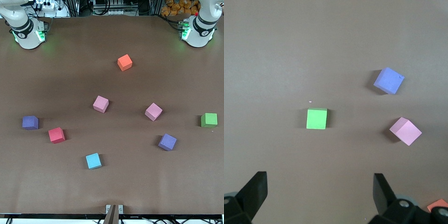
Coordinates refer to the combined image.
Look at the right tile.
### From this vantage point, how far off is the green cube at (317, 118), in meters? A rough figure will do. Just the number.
0.56

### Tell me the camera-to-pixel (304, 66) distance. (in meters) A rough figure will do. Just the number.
0.60

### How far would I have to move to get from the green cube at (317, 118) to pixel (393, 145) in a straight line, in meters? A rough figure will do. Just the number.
0.29

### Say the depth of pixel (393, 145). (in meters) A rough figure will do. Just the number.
0.64

